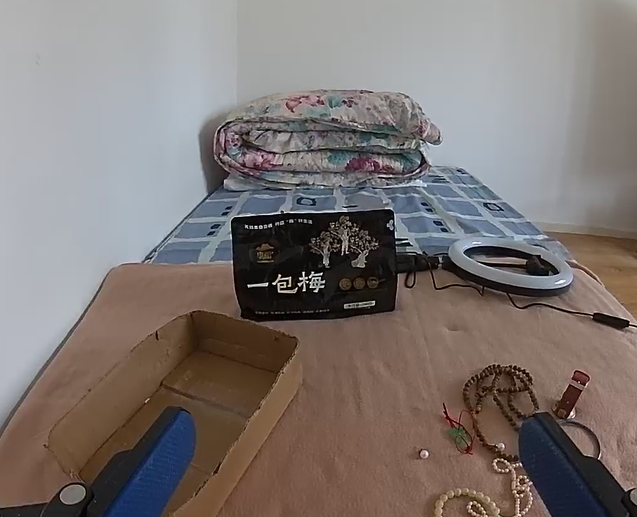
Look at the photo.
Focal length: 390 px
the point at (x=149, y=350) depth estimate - 42.2 cm
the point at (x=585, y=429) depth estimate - 33.4 cm
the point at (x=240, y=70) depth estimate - 157.3 cm
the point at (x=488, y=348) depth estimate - 48.9 cm
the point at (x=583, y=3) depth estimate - 130.6 cm
